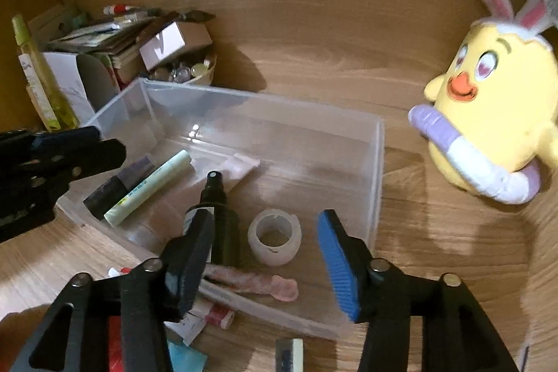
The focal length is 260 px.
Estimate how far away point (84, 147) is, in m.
0.113
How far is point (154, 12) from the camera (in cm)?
31.6
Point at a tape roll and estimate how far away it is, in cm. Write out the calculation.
Pixel: (272, 219)
Endpoints: (248, 237), (301, 237)
Apparent size = 301 − 248 = 53 px
Real size ≈ 3.7 cm
Distance = focal length × real size / apparent size = 260 × 3.7 / 53 = 18.2 cm
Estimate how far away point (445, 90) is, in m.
0.198
